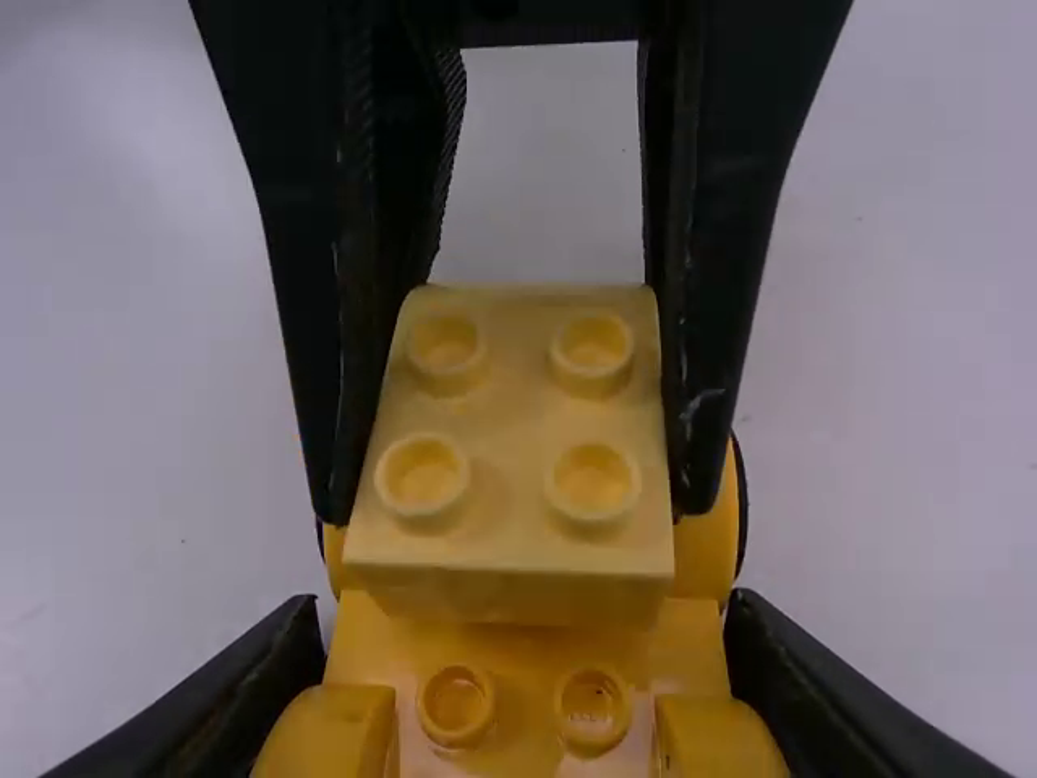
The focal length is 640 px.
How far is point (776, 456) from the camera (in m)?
0.124
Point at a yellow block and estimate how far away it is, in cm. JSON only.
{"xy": [512, 506], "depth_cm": 6.6}
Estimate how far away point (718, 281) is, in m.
0.061
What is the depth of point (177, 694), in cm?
6.5
